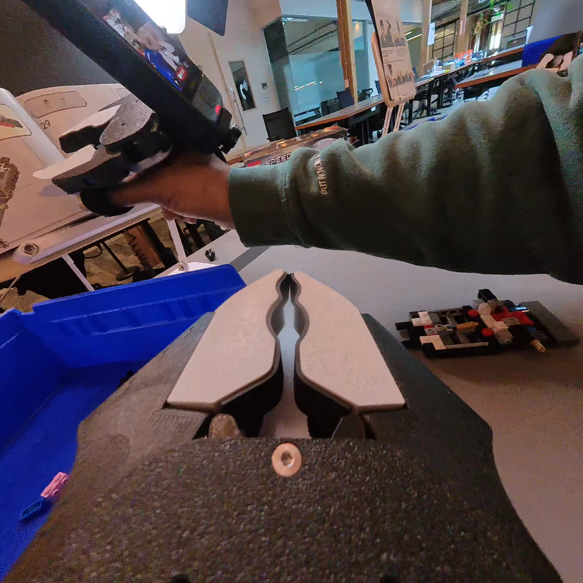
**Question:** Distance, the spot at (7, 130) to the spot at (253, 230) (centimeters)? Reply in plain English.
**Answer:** Between the spot at (7, 130) and the spot at (253, 230), the distance is 25.2 centimeters.

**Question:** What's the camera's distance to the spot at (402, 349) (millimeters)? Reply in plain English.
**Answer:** The spot at (402, 349) lies at roughly 80 millimeters from the camera.

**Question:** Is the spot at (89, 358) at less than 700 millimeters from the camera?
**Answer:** Yes

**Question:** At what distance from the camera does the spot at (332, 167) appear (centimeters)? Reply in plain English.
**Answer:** The spot at (332, 167) is at a depth of 19.0 centimeters.

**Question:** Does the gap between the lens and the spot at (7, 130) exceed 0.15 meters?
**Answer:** Yes

